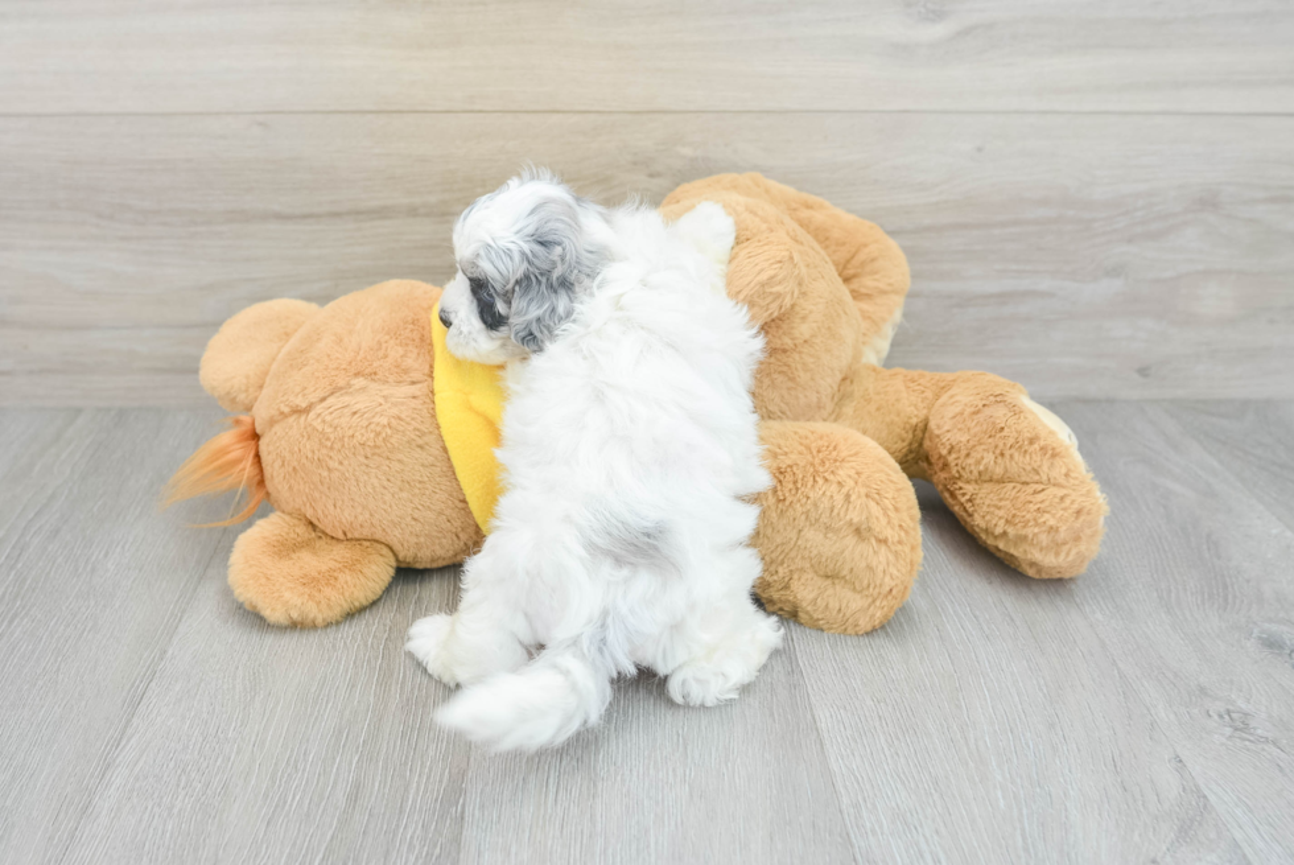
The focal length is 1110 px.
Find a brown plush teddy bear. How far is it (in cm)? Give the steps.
Location: (806, 399)
Edges: (185, 465), (1063, 425)
Size in pixels = √((1063 - 185)² + (465 - 425)²) = 879 px
Actual size ≈ 48.1 cm
Distance = focal length × actual size / size in pixels = 1110 × 48.1 / 879 = 60.7 cm
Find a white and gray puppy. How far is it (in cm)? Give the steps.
Location: (605, 466)
Edges: (597, 720), (609, 213)
Size in pixels = √((609 - 597)² + (720 - 213)²) = 507 px
Actual size ≈ 23.6 cm
Distance = focal length × actual size / size in pixels = 1110 × 23.6 / 507 = 51.7 cm
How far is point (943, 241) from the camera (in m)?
0.768
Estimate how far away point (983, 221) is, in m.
0.765
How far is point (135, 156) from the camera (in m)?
0.723
